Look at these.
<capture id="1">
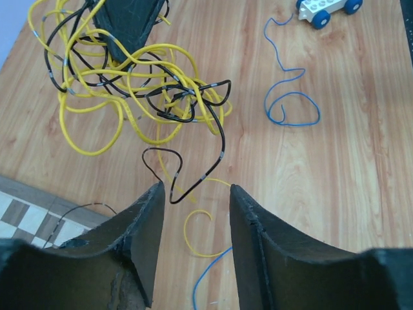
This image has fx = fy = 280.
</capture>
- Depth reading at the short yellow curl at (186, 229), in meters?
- Approximately 0.36 meters
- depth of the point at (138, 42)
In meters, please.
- Approximately 0.15 meters
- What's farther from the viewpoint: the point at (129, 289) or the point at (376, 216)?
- The point at (376, 216)
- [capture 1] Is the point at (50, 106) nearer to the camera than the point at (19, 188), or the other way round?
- The point at (19, 188)
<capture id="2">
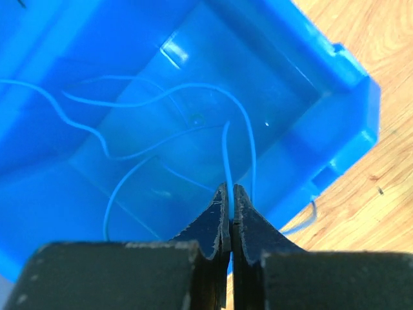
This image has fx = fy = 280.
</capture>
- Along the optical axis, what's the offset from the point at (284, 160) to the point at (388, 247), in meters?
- Approximately 0.07 meters
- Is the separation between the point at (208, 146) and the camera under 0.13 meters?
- No
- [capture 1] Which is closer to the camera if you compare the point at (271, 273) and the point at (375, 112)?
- The point at (271, 273)
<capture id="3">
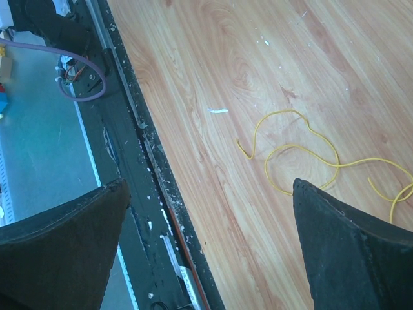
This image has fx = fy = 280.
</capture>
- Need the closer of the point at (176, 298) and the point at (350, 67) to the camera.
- The point at (350, 67)
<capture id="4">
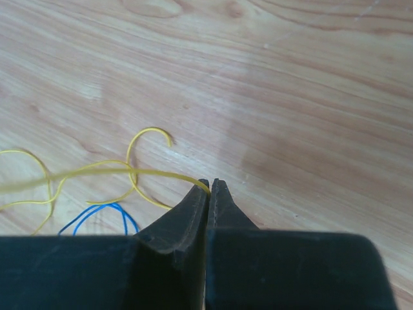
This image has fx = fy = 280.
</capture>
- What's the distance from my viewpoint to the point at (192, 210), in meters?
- Approximately 0.10 meters
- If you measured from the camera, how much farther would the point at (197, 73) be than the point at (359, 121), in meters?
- Approximately 0.03 meters
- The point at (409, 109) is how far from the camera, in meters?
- Approximately 0.12 meters
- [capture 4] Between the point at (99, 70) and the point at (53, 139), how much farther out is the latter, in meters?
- Approximately 0.04 meters
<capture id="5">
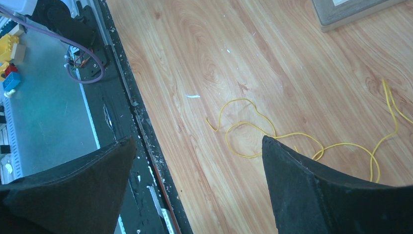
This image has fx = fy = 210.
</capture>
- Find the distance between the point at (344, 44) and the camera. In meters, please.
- Approximately 0.31 meters
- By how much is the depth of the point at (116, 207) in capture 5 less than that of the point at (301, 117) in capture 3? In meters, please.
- 0.19 meters
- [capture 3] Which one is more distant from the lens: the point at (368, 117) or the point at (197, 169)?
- The point at (197, 169)
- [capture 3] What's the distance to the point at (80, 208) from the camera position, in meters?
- Approximately 0.10 meters
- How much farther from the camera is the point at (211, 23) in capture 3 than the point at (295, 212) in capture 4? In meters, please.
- 0.23 meters
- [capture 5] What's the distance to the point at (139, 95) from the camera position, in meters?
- Approximately 0.47 meters
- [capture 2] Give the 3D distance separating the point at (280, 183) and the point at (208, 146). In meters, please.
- Approximately 0.10 meters
